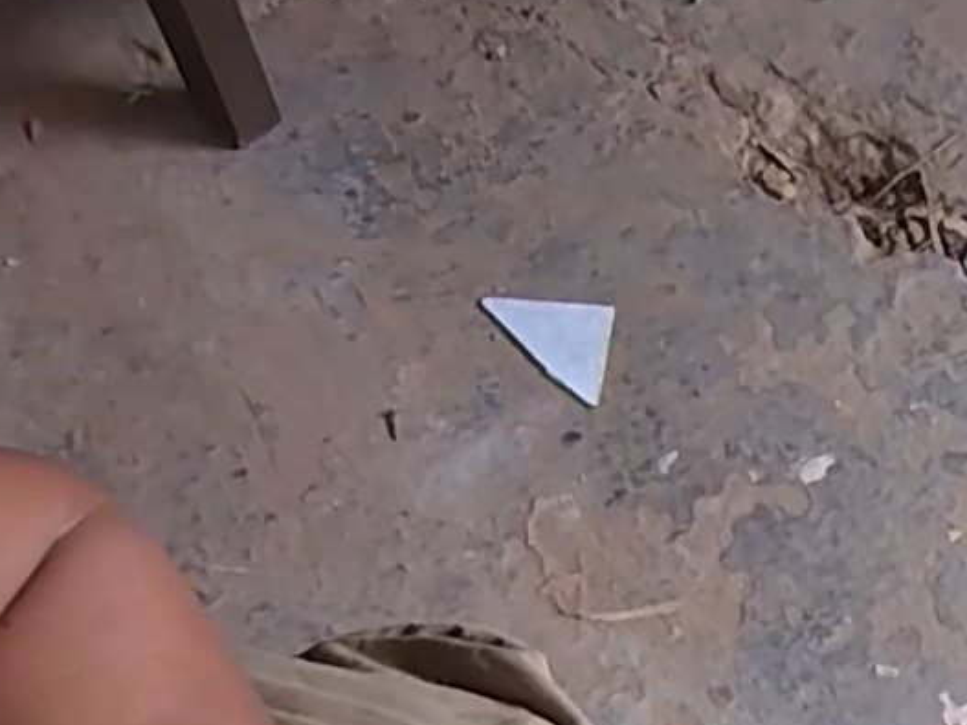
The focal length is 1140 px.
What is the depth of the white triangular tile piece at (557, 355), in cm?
85.8
